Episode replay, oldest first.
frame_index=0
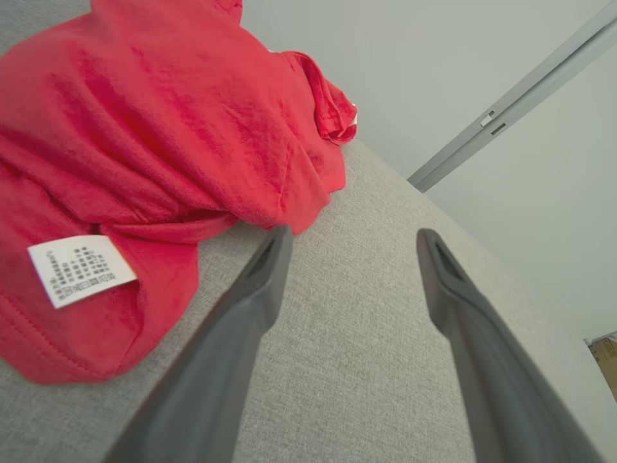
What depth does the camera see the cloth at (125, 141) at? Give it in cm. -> About 13.8cm from the camera.
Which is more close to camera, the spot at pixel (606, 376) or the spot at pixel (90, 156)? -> The spot at pixel (90, 156) is nearer.
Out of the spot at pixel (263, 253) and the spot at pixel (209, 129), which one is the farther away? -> I'd go with the spot at pixel (209, 129).
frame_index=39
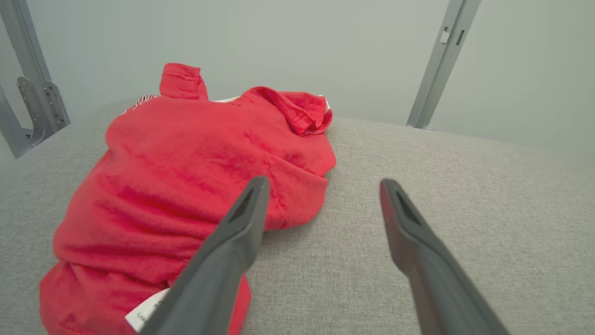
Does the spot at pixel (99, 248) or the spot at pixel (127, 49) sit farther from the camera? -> It's the spot at pixel (127, 49).
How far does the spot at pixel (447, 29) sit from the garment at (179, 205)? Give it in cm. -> My estimate is 70.4cm.
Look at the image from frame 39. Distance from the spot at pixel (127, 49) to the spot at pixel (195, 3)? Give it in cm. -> 20.6cm or so.
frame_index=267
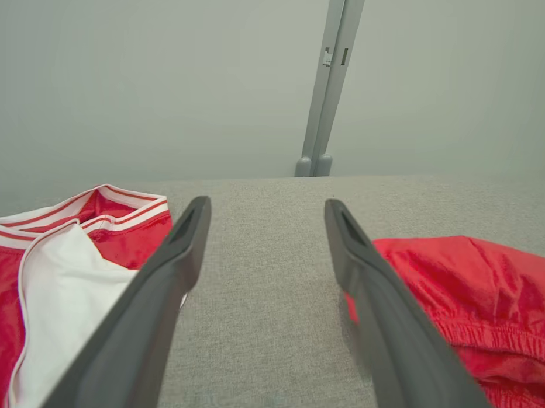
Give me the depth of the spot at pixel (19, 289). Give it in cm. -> 18.2cm.
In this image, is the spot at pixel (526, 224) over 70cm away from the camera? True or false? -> false
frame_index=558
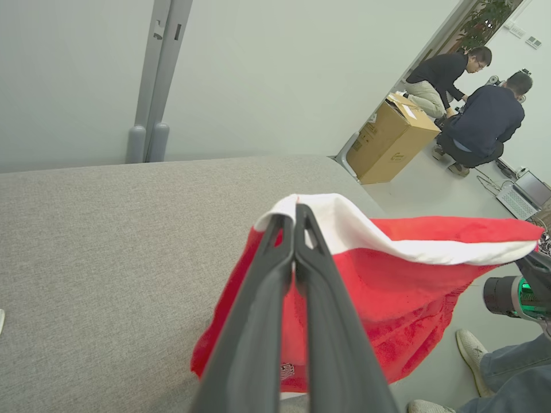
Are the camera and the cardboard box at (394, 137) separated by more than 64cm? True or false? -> true
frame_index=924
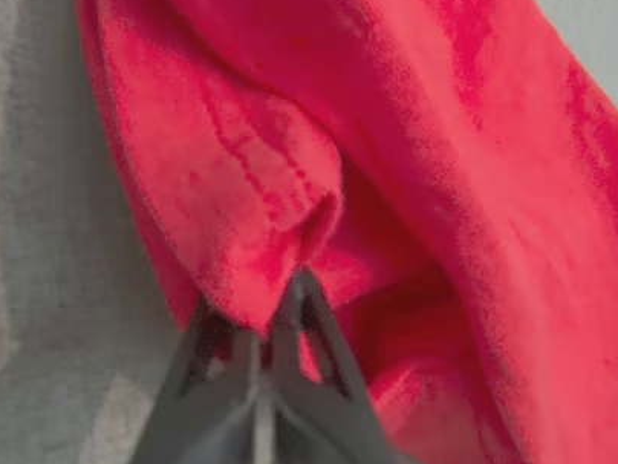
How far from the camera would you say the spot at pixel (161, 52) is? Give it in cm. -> That's 12.0cm.
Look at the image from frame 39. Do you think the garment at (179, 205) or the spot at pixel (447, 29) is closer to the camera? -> The garment at (179, 205), by the look of it.
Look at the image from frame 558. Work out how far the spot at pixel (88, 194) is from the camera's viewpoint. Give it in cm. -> Around 37.8cm.
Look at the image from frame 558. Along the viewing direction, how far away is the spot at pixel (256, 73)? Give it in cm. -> It's roughly 75.6cm from the lens.
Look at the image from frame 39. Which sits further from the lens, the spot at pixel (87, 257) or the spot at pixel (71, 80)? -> The spot at pixel (71, 80), by depth.
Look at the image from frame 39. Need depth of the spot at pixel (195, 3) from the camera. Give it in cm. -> Somewhere near 61.3cm.
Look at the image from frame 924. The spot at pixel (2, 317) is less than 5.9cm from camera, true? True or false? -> false
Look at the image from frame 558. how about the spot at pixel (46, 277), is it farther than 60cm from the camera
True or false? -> false
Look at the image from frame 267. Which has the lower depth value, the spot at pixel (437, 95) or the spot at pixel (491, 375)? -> Pretty sure it's the spot at pixel (491, 375).
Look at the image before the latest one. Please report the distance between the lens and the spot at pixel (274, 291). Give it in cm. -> Approximately 7.0cm.
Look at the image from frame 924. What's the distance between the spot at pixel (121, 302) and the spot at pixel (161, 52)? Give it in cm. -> 4.1cm or so.
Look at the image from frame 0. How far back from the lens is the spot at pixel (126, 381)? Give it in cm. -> Depth: 14.4cm.
